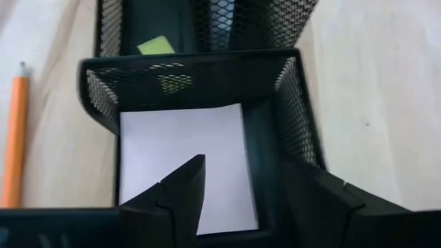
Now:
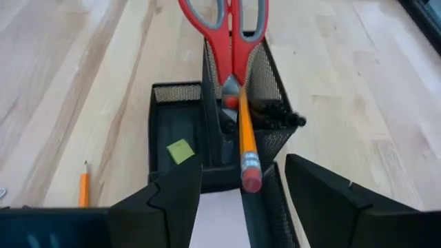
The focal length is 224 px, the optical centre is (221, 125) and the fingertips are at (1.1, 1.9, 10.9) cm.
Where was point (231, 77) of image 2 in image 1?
out of view
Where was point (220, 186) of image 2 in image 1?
[212, 98]
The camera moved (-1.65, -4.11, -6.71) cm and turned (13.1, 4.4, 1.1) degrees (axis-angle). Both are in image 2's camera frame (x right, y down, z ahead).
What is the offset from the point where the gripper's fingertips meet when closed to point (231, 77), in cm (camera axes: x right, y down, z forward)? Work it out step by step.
Same point in image 1: out of view, so can't triangulate
Depth ≈ 16.6 cm
Right of the camera = (x - centre x) * depth / focal length = (231 - 221) * 16.6 / 224 = 0.7 cm
Down from the camera = (y - centre y) * depth / focal length = (77 - 125) * 16.6 / 224 = -3.6 cm
From the fingertips = (right, down, depth) - fingertips = (0.7, -3.6, 16.6) - (1.1, 1.9, 10.9) = (-0.4, -5.5, 5.7) cm
Between the fingers? no
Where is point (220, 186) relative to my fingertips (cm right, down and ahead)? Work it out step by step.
Same point in image 1: (212, 98)
Lens distortion: small
With the camera's turn undone = (212, 98) rotated by (-13.1, -4.4, -1.1) degrees = (195, 150)
Parallax in y = 150 - 186 = -36 px
Pixels from centre = 150 - 125 = 25 px
Depth = (focal length * move down - pixels from centre * move ahead) / parallax = (224 * (-4.11) - 25 * (-6.71)) / (-36) = (-920.64 - (-167.75)) / (-36) = -752.89 / (-36) = 20.9 cm
Right of the camera = (x - centre x) * depth / focal length = (220 - 221) * 20.9 / 224 = -0.1 cm
Down from the camera = (y - centre y) * depth / focal length = (186 - 125) * 20.9 / 224 = 5.7 cm
From the fingertips = (right, down, depth) - fingertips = (-0.1, 5.7, 20.9) - (1.1, 1.9, 10.9) = (-1.2, 3.8, 10.0) cm
Between the fingers? no
